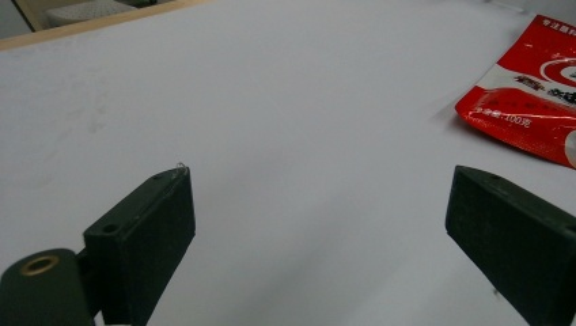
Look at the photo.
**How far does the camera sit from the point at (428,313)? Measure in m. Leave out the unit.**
0.145

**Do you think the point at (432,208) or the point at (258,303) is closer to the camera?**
point at (258,303)

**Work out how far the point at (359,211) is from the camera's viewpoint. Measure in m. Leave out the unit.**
0.184

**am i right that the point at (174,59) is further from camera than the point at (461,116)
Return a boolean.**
True

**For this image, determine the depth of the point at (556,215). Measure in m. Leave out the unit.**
0.065

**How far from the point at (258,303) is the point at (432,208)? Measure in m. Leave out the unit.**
0.120

